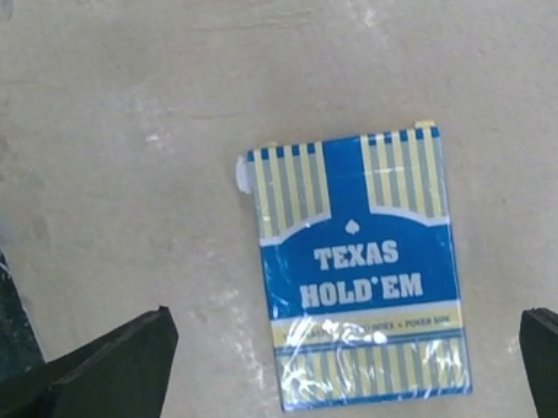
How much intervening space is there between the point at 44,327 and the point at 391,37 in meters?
0.173

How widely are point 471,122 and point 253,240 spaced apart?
0.091m

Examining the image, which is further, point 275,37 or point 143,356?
point 275,37

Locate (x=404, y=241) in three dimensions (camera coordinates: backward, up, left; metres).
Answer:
(-0.208, -0.011, -0.042)

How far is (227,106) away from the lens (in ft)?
0.779

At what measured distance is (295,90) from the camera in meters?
0.232

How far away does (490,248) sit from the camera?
22.3 centimetres

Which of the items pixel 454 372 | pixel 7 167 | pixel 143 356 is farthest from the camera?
pixel 7 167

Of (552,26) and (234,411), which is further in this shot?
(234,411)

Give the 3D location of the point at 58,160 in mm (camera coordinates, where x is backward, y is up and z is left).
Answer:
(-253, 19, 83)

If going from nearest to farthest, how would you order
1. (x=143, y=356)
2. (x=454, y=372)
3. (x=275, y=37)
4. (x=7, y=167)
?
1. (x=143, y=356)
2. (x=454, y=372)
3. (x=275, y=37)
4. (x=7, y=167)

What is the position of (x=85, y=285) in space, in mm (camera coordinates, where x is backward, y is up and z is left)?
(-255, -29, 73)

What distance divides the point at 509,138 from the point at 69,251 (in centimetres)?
17.2

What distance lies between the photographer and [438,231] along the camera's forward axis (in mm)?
205

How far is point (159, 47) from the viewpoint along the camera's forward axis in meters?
0.240

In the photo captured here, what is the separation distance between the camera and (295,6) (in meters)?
0.229

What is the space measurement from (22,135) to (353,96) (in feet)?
0.423

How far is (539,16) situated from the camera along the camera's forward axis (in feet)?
0.694

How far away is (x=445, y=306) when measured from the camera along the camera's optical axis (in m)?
0.207

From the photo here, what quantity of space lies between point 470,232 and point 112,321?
0.458 ft

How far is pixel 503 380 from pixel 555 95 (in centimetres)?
10.6

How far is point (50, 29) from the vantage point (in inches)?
9.77

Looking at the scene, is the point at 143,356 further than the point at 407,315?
No
